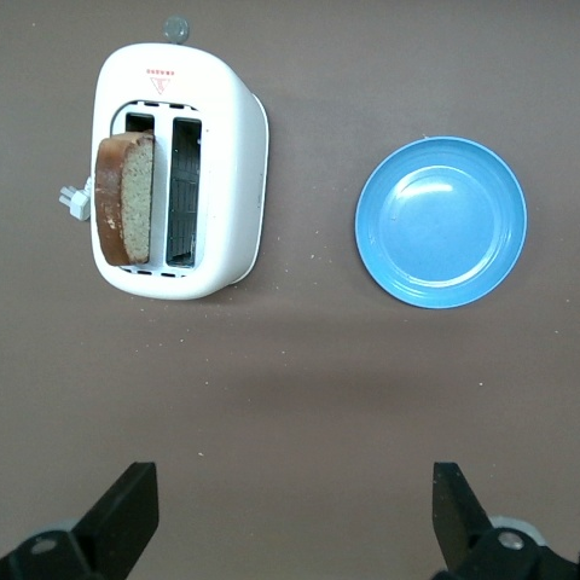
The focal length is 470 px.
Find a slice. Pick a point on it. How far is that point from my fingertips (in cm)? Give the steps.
Where the fingertips would meet: pixel (297, 472), depth ≈ 16.4 cm
Slice: pixel (125, 156), depth ≈ 34.5 cm
Ahead = object depth - fingertip depth = 34.5 - 16.4 = 18.1 cm
Right of the fingertips ≈ -13.9 cm
Down from the fingertips ≈ -16.5 cm
Distance = √(ahead² + right² + down²) = √(18.1² + (-13.9)² + (-16.5)²) = 28.2 cm
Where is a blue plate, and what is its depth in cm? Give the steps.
Pixel: (441, 208)
Edge pixels: (355, 222), (526, 222)
Apparent size = 526 - 355 = 171 px
Actual size ≈ 19.8 cm
Depth = focal length × actual size / apparent size = 470 × 19.8 / 171 = 54.4 cm
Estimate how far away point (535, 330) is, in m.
0.589
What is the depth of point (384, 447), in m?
0.619
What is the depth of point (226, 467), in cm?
62.9
